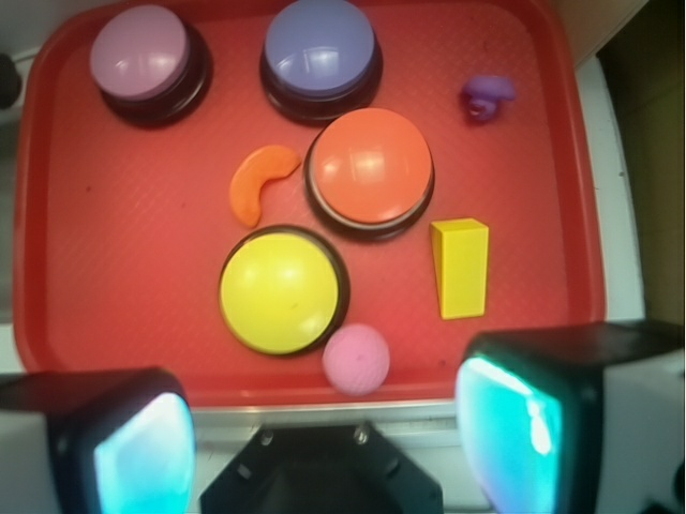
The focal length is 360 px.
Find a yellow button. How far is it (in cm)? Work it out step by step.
Pixel: (281, 290)
Opposite edges: (219, 290), (348, 290)
Span in pixels = 348 − 219 = 129 px
Actual span ≈ 7.9 cm
Depth = focal length × actual span / span in pixels = 360 × 7.9 / 129 = 22.0 cm
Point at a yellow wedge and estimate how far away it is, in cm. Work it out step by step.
Pixel: (462, 268)
Opposite edges: (435, 271), (487, 266)
Span in pixels = √((487 − 435)² + (271 − 266)²) = 52 px
Actual span ≈ 3.4 cm
Depth = focal length × actual span / span in pixels = 360 × 3.4 / 52 = 23.5 cm
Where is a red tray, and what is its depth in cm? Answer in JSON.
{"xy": [128, 354], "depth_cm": 25.0}
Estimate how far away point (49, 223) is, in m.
0.26
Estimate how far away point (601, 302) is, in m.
0.23
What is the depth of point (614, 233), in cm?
24.3
